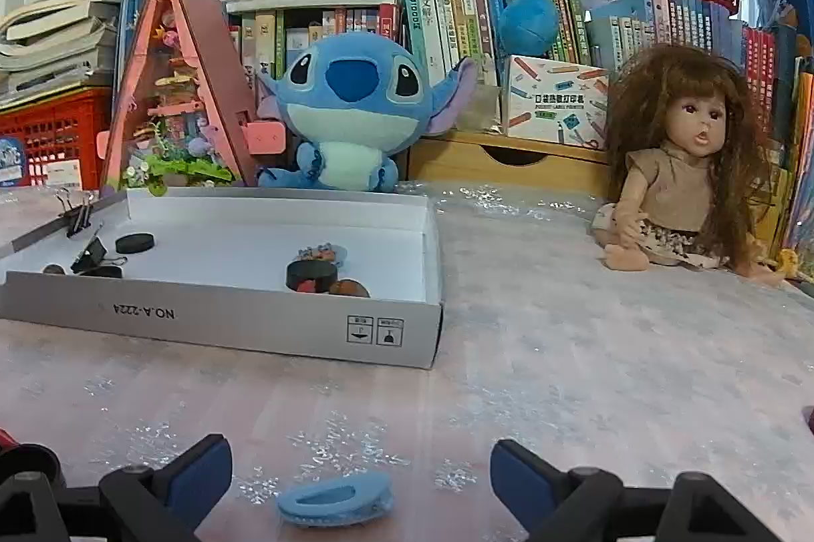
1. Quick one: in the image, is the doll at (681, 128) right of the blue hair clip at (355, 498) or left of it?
right
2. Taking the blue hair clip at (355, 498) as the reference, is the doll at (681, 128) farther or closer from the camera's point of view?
farther
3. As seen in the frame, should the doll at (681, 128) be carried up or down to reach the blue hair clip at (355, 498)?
down
